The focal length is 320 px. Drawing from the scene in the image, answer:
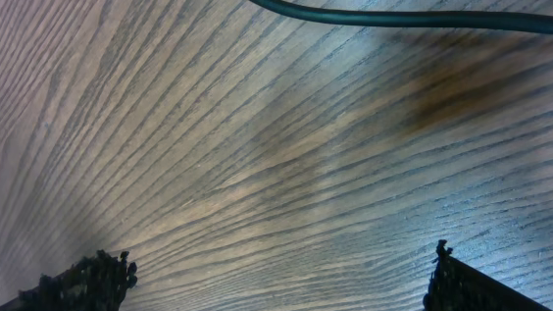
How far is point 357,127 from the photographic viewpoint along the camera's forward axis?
14.3 centimetres

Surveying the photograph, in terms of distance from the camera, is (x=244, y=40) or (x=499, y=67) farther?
(x=244, y=40)

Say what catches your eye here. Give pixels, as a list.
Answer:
- black cable [411, 21]

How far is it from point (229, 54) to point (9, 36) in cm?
17.3

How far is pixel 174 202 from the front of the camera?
20.7 centimetres

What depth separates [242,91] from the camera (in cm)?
16.0

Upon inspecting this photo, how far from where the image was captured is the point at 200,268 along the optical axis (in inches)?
8.65

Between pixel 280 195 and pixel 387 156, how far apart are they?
6.0 centimetres

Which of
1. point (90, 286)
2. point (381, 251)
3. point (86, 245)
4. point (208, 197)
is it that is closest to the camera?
point (90, 286)

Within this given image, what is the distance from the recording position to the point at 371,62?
13.1cm

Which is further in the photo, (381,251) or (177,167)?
(177,167)

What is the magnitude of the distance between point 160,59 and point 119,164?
0.277 feet

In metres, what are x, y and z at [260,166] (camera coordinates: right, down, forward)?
(-0.009, 0.006, 0.171)

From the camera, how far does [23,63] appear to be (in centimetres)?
22.0

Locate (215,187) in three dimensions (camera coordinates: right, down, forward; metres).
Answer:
(-0.036, 0.019, 0.189)

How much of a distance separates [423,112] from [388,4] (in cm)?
4.5

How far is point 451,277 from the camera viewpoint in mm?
85

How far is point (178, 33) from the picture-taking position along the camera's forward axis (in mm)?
163
